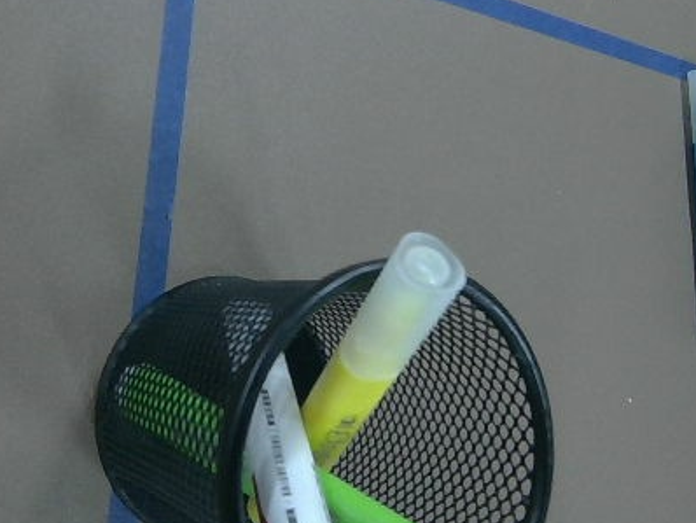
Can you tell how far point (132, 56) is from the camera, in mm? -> 248 millimeters
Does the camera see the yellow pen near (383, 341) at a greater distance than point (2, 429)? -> nope
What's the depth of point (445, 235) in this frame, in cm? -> 31.7 centimeters
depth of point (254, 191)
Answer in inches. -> 10.7 inches
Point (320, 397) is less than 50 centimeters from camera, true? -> yep
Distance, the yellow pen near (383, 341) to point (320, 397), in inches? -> 1.2 inches
